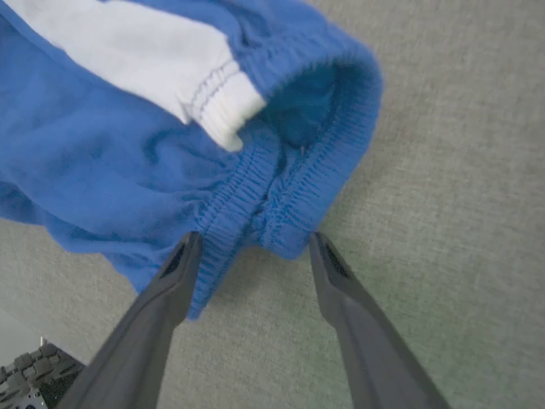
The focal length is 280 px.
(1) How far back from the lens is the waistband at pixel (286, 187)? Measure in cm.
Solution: 11.0 cm
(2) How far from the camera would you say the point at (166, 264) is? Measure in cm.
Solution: 8.6 cm
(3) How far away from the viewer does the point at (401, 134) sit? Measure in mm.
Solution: 113 mm
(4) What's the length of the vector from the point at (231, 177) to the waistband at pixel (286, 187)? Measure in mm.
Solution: 23 mm
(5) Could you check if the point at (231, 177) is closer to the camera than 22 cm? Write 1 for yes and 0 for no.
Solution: 1
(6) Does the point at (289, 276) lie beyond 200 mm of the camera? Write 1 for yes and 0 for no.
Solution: 0
